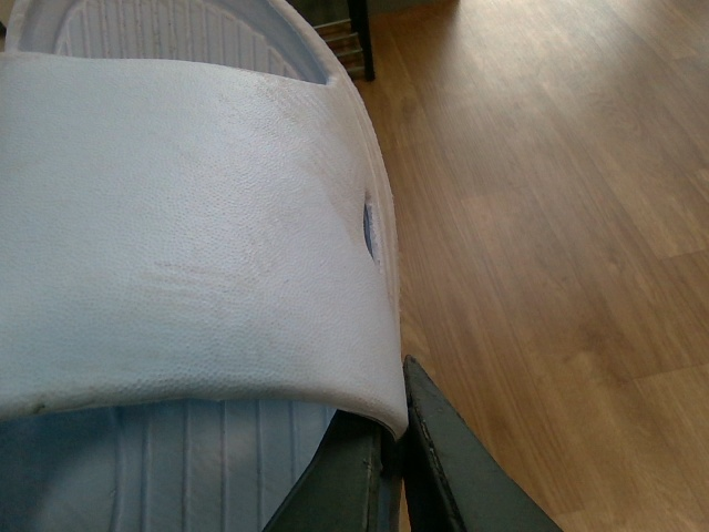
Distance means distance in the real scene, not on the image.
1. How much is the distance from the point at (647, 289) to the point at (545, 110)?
14.1 in
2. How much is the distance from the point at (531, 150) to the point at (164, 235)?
29.2 in
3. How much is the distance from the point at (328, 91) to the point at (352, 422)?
2.8 in
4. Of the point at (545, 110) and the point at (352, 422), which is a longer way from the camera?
the point at (545, 110)
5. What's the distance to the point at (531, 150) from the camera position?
27.9 in
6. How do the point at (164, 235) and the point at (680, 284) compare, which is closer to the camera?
the point at (164, 235)
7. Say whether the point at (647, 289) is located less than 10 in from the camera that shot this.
no
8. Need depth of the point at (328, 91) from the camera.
3.9 in
